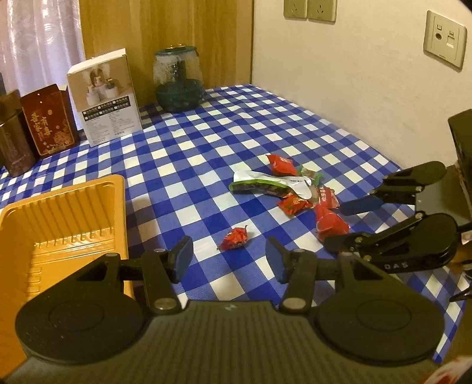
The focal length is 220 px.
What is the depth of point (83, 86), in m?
0.34
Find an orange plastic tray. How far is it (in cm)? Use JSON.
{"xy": [118, 207], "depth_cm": 21.4}
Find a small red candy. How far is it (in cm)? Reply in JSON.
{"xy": [234, 238], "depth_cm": 23.6}
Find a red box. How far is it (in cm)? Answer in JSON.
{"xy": [50, 121], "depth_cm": 35.9}
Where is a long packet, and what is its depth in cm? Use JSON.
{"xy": [276, 182], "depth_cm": 29.0}
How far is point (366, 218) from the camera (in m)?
0.27
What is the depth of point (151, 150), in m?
0.40
